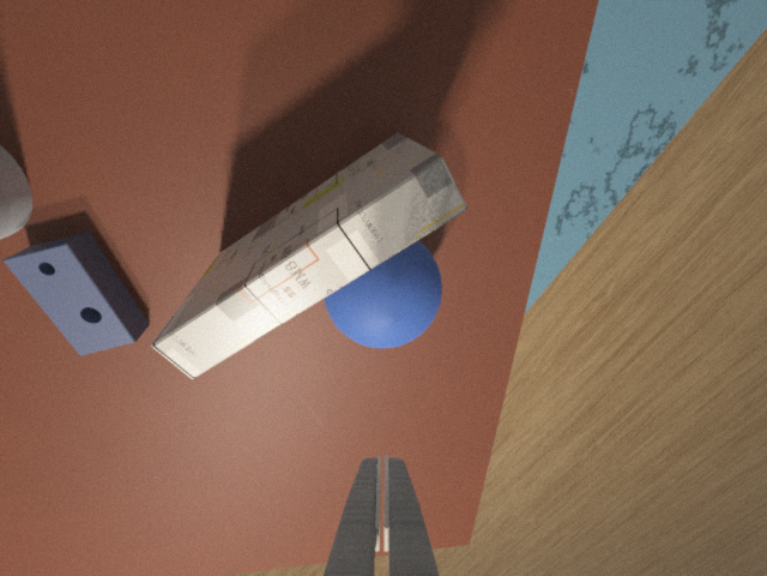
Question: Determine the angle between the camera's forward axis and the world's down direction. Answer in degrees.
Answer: 29 deg

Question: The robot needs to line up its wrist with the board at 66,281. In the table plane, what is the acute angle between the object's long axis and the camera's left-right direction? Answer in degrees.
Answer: 78 deg

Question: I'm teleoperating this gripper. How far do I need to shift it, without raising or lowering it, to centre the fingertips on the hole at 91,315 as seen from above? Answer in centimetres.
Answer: 14.2 centimetres

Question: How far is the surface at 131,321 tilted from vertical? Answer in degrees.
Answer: 0 deg

